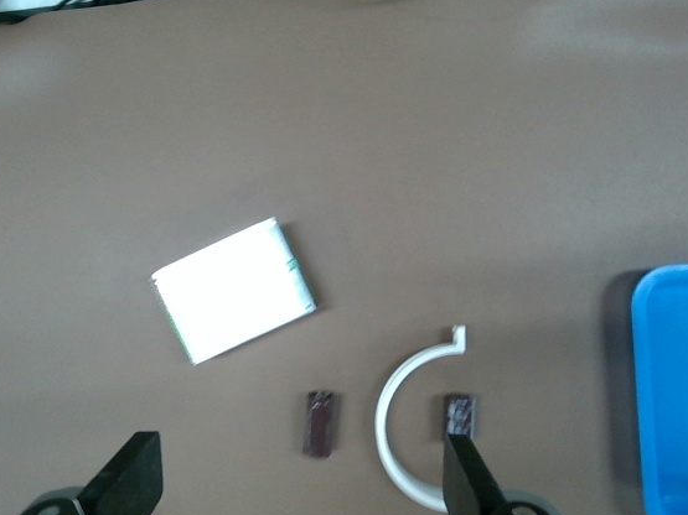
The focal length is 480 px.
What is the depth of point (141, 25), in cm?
50.2
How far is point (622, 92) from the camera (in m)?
0.481
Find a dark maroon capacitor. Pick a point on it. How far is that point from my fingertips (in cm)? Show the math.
Where the fingertips would meet: at (302, 460), depth ≈ 16.4 cm
Dark maroon capacitor: at (321, 404), depth ≈ 47.9 cm
Ahead = object depth - fingertip depth = 47.9 - 16.4 = 31.5 cm
Right of the fingertips ≈ 0.0 cm
Down from the fingertips ≈ 6.3 cm
Total distance = sqrt(ahead^2 + right^2 + down^2) = sqrt(31.5^2 + 0.0^2 + 6.3^2) = 32.1 cm
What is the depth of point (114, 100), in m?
0.505
